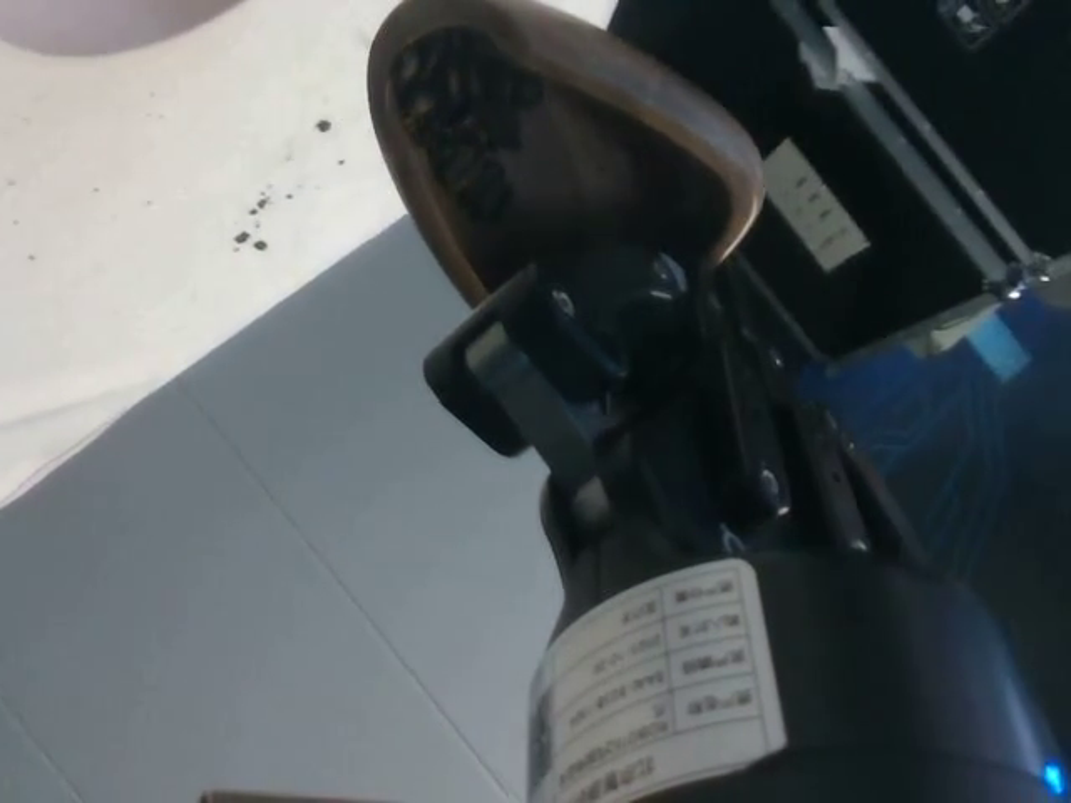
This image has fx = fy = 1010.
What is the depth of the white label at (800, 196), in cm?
245.5
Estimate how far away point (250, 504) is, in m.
1.33
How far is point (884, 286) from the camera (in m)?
2.46
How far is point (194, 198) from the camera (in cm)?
52.1
